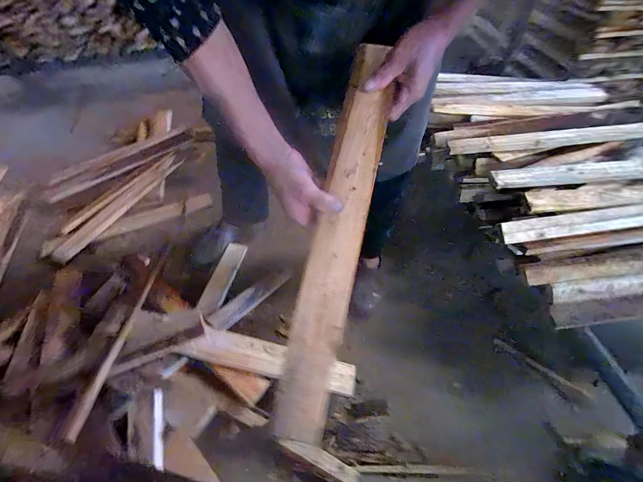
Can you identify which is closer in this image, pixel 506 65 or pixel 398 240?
pixel 398 240

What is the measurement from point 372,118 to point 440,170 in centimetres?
42.7

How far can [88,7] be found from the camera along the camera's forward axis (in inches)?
47.64

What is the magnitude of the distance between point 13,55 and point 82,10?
41.1cm

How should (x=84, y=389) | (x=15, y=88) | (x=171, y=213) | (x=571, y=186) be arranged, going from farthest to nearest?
(x=15, y=88), (x=171, y=213), (x=571, y=186), (x=84, y=389)

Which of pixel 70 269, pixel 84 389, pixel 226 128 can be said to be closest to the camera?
pixel 226 128

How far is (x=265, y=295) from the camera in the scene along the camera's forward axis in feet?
2.405

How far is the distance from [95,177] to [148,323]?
26.76 inches

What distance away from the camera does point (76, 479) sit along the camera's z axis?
1.320 ft

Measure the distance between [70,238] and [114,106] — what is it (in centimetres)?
82.1

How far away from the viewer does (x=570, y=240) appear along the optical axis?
0.530m

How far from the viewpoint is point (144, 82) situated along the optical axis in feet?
4.458

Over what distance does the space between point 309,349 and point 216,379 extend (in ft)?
1.074

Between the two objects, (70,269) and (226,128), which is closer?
(226,128)

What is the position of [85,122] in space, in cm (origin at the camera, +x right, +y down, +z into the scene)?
(-110.5, -55.6, 138.8)

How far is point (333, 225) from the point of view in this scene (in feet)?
1.215

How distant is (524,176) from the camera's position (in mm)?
589

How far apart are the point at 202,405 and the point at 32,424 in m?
0.241

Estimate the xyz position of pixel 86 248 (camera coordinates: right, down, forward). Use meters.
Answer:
(-0.660, 0.022, 0.833)

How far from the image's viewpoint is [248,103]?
34.0 cm

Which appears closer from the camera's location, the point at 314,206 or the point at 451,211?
the point at 314,206

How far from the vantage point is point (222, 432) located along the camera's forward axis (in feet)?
1.771

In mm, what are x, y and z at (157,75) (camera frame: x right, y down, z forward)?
(-750, -759, 1357)
